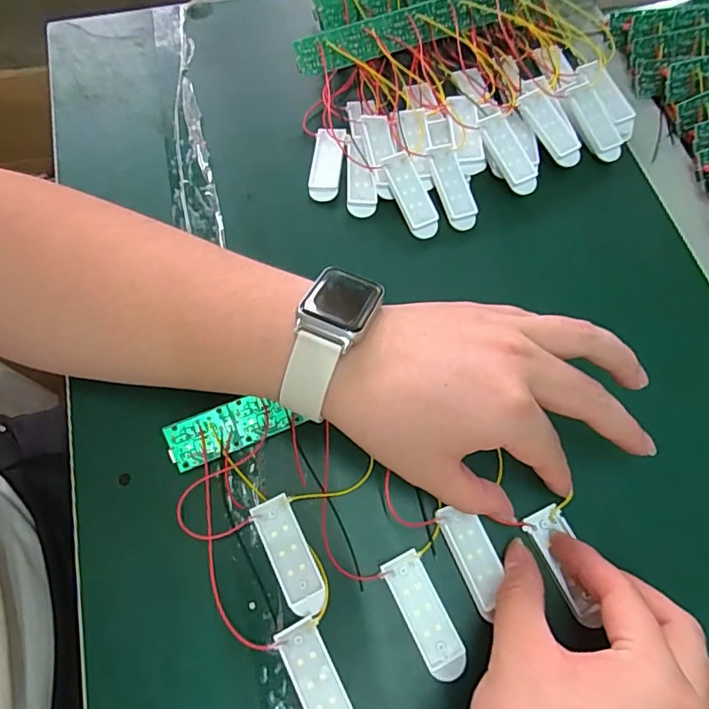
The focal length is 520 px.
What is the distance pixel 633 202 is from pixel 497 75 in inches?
5.35

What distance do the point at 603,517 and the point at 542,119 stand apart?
260mm

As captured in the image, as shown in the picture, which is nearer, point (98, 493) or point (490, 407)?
point (490, 407)

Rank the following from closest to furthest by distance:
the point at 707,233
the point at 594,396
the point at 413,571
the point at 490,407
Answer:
the point at 490,407, the point at 594,396, the point at 413,571, the point at 707,233

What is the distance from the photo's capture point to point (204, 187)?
0.351 m

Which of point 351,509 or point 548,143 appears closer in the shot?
point 351,509

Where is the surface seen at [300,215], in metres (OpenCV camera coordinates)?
(-0.037, -0.094, 0.349)

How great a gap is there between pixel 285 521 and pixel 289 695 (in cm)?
7.7

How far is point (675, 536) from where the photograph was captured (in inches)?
10.87

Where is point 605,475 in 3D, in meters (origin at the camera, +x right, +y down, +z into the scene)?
(0.135, 0.065, 0.285)

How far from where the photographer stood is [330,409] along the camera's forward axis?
0.770 ft

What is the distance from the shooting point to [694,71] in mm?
380

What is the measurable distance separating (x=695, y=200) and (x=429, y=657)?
340 mm

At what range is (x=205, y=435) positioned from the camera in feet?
0.901

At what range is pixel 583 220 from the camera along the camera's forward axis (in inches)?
13.70

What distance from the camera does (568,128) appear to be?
357mm

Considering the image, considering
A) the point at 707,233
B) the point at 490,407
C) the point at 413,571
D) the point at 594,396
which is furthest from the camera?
the point at 707,233

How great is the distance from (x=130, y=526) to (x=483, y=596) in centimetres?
18.3

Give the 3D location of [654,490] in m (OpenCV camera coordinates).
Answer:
(0.161, 0.073, 0.285)

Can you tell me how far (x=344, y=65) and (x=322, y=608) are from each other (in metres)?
0.351

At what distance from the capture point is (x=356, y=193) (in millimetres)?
344

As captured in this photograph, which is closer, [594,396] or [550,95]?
[594,396]

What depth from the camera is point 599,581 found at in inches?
9.21
